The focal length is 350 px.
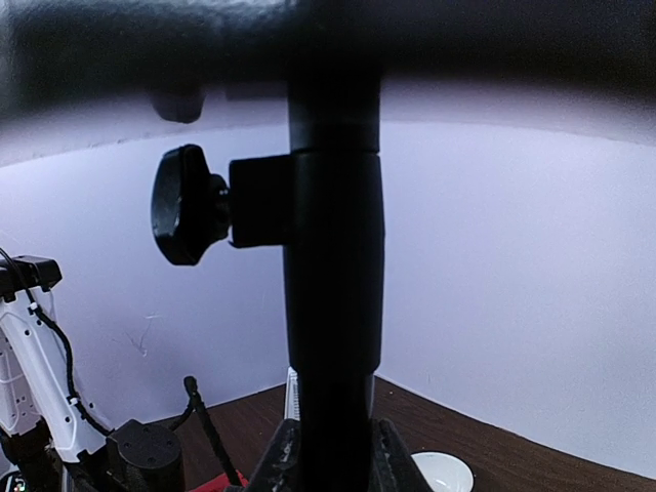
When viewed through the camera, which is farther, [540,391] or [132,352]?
[132,352]

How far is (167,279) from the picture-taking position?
68.0cm

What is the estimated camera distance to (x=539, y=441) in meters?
0.467

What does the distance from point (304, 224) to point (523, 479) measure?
0.567 meters

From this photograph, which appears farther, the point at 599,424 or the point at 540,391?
the point at 540,391

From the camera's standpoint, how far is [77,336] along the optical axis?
1.853ft

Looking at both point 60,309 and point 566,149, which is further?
point 60,309

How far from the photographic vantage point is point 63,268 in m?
0.546

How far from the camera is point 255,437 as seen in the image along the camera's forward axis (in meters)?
0.574

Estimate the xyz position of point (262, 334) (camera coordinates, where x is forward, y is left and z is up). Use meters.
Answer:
(0.825, 0.171, -0.224)

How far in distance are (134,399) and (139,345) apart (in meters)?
0.130

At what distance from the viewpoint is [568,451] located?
41.9 cm

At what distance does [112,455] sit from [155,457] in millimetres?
51

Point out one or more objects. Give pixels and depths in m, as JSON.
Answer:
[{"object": "lobed black knob", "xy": [187, 205], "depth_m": 0.075}]

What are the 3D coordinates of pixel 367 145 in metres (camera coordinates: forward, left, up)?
(0.072, -0.007, 0.021)

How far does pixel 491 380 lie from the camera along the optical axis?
0.559 m

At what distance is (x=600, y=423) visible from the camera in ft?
1.247

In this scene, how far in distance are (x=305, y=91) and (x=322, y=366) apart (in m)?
0.061
